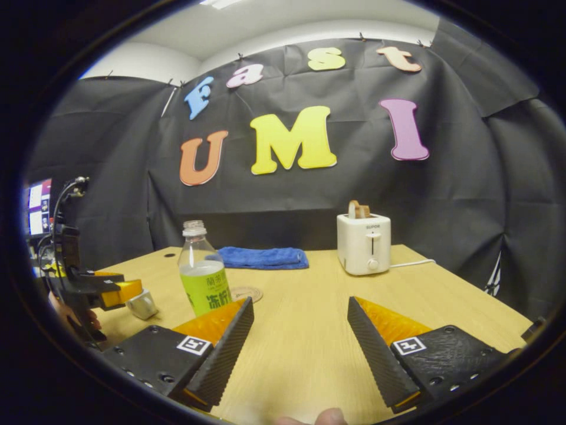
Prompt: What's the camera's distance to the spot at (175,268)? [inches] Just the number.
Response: 22.8

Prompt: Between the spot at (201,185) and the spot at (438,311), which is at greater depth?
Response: spot at (201,185)

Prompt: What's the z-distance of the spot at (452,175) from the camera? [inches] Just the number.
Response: 18.5

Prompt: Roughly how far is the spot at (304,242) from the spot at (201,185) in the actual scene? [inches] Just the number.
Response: 24.5

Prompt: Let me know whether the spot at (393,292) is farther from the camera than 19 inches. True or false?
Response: False.

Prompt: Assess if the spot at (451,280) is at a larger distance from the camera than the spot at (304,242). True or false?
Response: False.

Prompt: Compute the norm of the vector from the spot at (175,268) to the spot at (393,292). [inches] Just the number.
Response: 26.9

